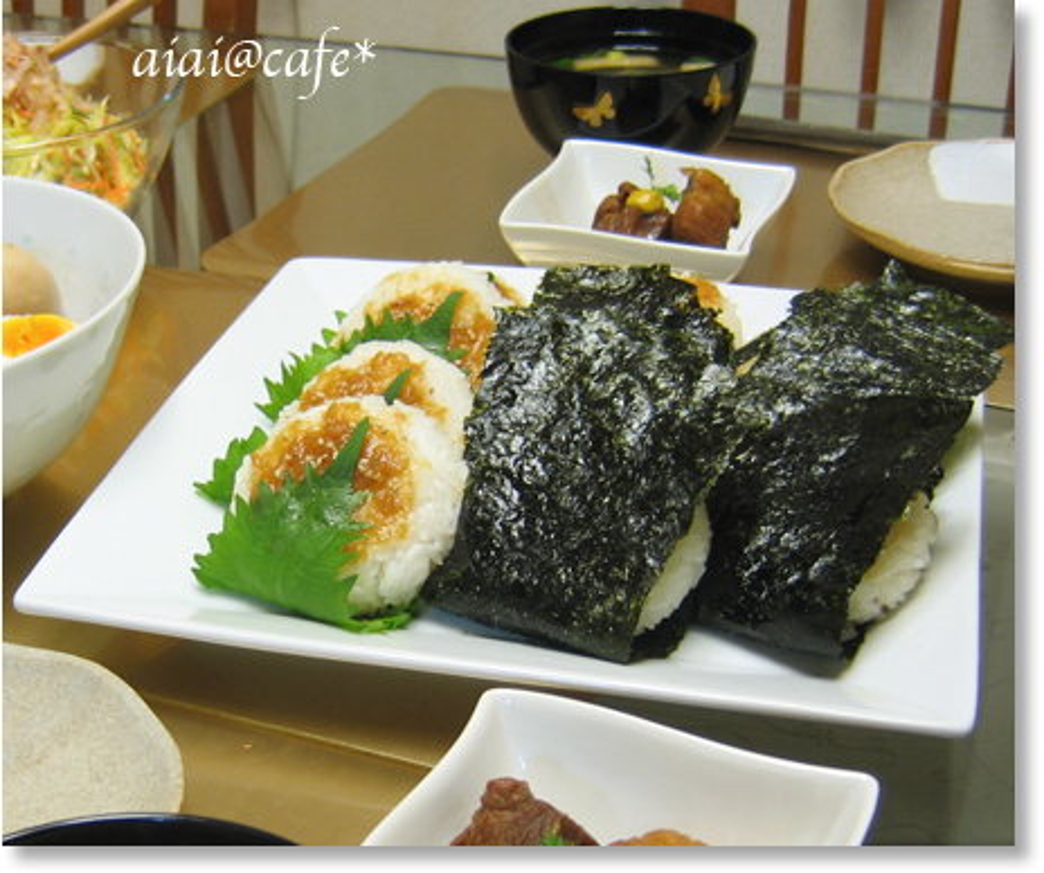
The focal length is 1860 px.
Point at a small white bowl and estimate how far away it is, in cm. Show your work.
Position in the image: (631, 779)
Edges: (437, 766), (874, 802)
Apparent size = sqrt((874 - 437)**2 + (802 - 766)**2) = 438 px
Physical size ~ 11.5 cm
Depth = focal length * physical size / apparent size = 1860 * 11.5 / 438 = 48.8 cm
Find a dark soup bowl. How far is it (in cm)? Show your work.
Position in the image: (631, 75)
Edges: (509, 73), (750, 77)
Apparent size = sqrt((750 - 509)**2 + (77 - 73)**2) = 241 px
Physical size ~ 11.3 cm
Depth = focal length * physical size / apparent size = 1860 * 11.3 / 241 = 87.2 cm
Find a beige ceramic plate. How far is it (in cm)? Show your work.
Position in the image: (937, 205)
Edges: (831, 183), (1013, 223)
Apparent size = sqrt((1013 - 831)**2 + (223 - 183)**2) = 186 px
Physical size ~ 8.4 cm
Depth = focal length * physical size / apparent size = 1860 * 8.4 / 186 = 84.0 cm
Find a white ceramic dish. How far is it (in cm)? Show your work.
Position in the image: (705, 671)
Edges: (97, 489), (975, 651)
Apparent size = sqrt((975 - 97)**2 + (651 - 489)**2) = 893 px
Physical size ~ 27.1 cm
Depth = focal length * physical size / apparent size = 1860 * 27.1 / 893 = 56.4 cm
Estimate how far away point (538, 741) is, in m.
0.498
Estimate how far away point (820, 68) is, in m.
1.197
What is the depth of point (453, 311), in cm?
66.8
